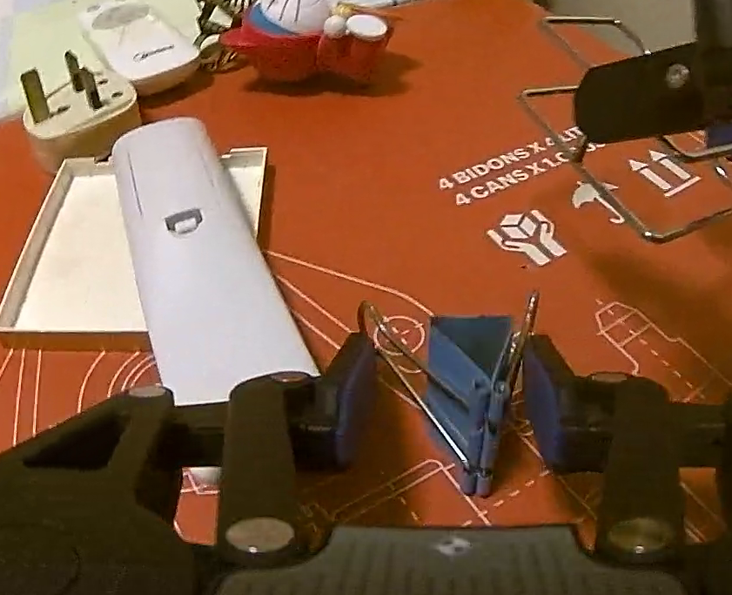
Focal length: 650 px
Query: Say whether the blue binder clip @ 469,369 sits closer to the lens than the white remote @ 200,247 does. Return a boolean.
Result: true
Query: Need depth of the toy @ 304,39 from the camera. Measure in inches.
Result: 10.3 in
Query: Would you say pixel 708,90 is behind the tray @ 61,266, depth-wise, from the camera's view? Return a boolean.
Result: false
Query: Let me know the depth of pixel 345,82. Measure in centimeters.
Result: 29.3 cm
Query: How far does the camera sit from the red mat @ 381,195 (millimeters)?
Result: 238 mm
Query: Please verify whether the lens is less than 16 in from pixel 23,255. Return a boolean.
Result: true
